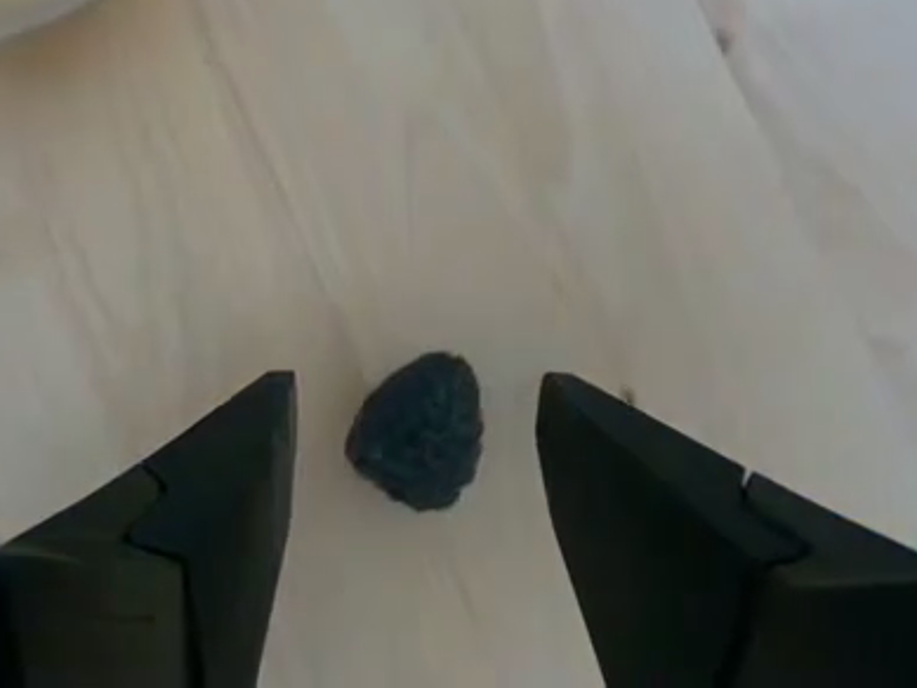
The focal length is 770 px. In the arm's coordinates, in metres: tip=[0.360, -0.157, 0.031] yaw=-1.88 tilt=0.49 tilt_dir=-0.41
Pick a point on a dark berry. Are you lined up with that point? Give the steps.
Dark berry: at (420, 427)
Spot straight below the gripper: (401, 397)
Error right in the picture ≈ 0.004 m
Error up in the picture ≈ -0.005 m
Picture right, in the arm's axes = (cos(yaw), sin(yaw)) = (cos(-1.88), sin(-1.88)) = (-0.304, -0.953)
Picture up, in the arm's axes = (-sin(yaw), cos(yaw)) = (0.953, -0.304)
Move = error right × picture right + error up × picture up = 0.004 × (-0.304, -0.953) + (-0.005) × (0.953, -0.304) = (-0.006, -0.002) m
Target = tip + move = (0.360, -0.157) + (-0.006, -0.002) = (0.354, -0.159) m
Length of the move = √((-0.006)² + (-0.002)²) = 0.006 m
Lined up (within 0.02 m)? 0.006 < 0.02, so yes
